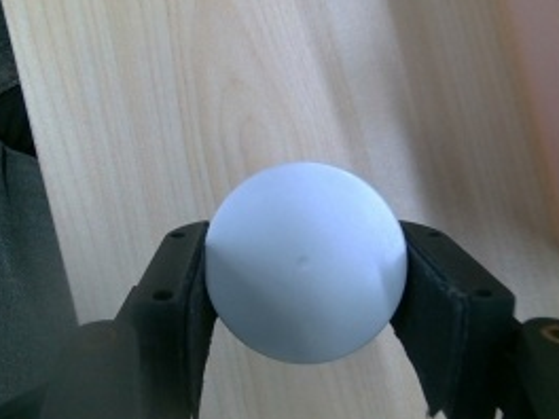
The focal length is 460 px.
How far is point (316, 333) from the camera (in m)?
0.09
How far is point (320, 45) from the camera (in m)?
0.15
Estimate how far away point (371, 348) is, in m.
0.15
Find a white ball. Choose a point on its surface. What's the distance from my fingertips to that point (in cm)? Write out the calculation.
Where the fingertips would meet: at (296, 257), depth ≈ 11.2 cm
White ball: at (303, 263), depth ≈ 8.6 cm
Ahead = object depth - fingertip depth = 8.6 - 11.2 = -2.6 cm
Right of the fingertips ≈ -0.1 cm
Down from the fingertips ≈ 0.0 cm
Distance = √(ahead² + right² + down²) = √((-2.6)² + (-0.1)² + 0.0²) = 2.6 cm
